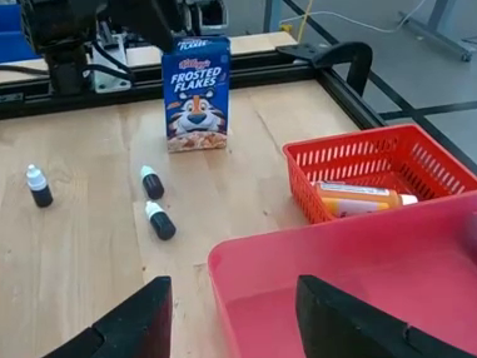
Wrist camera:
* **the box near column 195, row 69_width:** 7 cm
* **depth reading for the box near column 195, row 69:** 42 cm
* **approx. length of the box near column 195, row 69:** 13 cm
